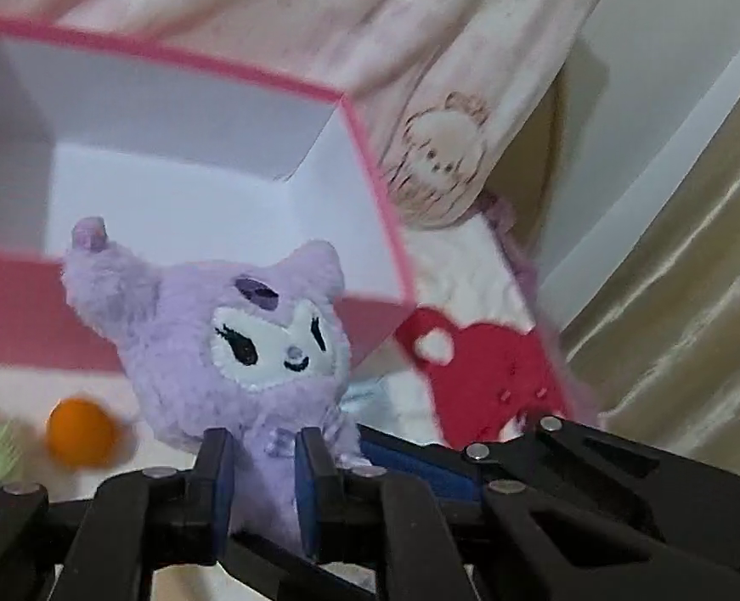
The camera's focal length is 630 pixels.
Input: Estimate how far from the lens pixel 46,467 is. Roughly is fine.
Output: 31 cm
Input: the depth at pixel 206,484? Roughly is fine.
Output: 10 cm
Input: How far away does pixel 551,260 sit from the point where this was shot? Roughly is fine.
Output: 117 cm
